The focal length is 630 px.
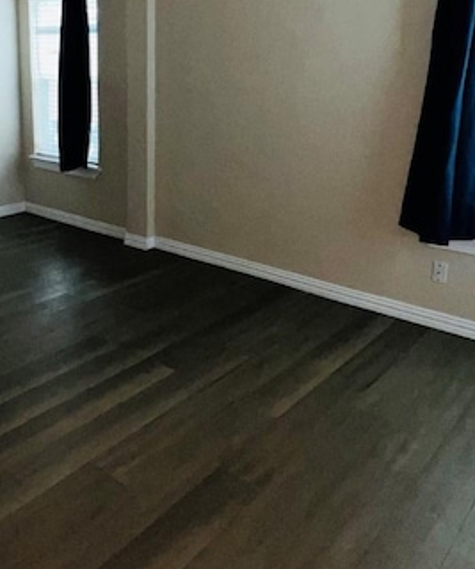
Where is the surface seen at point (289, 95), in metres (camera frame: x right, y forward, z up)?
(0.31, 4.08, 1.23)

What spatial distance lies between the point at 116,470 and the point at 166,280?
2.14m

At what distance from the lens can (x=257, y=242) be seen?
4.50m

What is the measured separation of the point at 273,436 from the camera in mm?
2679

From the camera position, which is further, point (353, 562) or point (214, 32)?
point (214, 32)

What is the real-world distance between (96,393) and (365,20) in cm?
259

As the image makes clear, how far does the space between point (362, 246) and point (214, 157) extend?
50.0 inches

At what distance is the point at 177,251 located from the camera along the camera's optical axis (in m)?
4.95

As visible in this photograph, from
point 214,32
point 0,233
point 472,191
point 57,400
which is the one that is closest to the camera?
point 57,400

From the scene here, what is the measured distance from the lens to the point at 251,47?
416cm

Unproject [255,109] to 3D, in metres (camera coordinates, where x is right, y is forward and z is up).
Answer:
(0.10, 4.25, 1.19)

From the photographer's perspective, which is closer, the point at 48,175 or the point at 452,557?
the point at 452,557

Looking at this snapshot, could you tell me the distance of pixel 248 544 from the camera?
2.10m

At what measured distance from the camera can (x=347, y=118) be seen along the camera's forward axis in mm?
3903

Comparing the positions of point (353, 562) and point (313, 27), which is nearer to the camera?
point (353, 562)

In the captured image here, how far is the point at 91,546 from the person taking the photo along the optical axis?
2.01 m

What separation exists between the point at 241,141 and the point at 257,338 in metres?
1.53

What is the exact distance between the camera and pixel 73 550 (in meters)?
1.99

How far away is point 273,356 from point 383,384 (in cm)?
56

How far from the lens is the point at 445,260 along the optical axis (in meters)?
3.76

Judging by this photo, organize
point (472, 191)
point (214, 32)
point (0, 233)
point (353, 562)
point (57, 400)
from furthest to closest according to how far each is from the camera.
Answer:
point (0, 233) → point (214, 32) → point (472, 191) → point (57, 400) → point (353, 562)

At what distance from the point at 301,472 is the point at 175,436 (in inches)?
20.6

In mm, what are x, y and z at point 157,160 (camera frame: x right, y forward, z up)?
(-651, 4886, 982)
